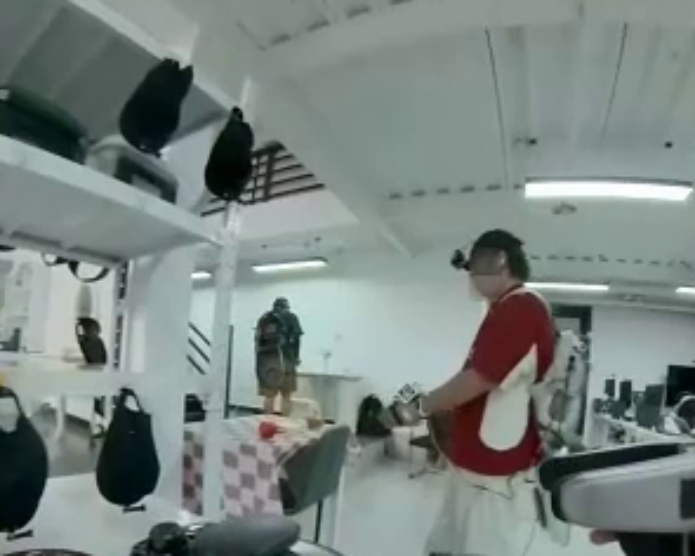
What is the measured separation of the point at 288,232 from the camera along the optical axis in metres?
4.45

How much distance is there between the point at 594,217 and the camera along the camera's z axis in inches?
139.53

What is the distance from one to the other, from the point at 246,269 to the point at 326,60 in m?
4.03

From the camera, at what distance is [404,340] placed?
4584 mm

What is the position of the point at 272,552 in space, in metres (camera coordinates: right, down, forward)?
(-0.054, 0.200, 0.206)

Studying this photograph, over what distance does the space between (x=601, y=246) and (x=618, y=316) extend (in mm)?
1395

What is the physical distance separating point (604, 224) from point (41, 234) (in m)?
4.64

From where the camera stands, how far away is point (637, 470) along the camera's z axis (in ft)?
0.43

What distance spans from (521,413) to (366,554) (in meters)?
1.46

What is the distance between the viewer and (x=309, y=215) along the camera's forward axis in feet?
14.39

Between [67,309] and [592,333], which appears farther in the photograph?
[592,333]

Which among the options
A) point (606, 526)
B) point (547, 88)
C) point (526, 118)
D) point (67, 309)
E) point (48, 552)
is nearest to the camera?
point (606, 526)

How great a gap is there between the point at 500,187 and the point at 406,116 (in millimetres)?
1293

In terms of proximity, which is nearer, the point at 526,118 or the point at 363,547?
the point at 363,547

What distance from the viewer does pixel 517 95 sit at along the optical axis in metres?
2.30

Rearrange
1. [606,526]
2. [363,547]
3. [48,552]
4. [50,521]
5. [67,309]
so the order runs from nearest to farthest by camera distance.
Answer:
[606,526], [48,552], [50,521], [363,547], [67,309]

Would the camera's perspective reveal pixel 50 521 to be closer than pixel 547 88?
Yes

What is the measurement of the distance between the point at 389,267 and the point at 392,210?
3.888 ft

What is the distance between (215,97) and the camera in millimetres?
1038

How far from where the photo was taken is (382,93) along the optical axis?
2476 millimetres

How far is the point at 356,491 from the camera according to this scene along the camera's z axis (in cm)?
283.9

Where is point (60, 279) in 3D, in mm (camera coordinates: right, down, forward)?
(-3421, -190, 3612)

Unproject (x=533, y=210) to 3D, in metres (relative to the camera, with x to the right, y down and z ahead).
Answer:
(1.898, -0.756, 3.632)
